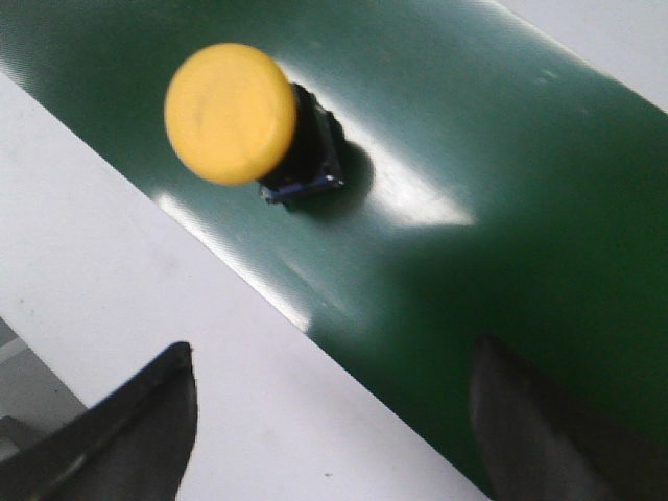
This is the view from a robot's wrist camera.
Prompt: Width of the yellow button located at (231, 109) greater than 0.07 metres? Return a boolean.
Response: false

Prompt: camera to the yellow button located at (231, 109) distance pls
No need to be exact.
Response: 0.14 metres

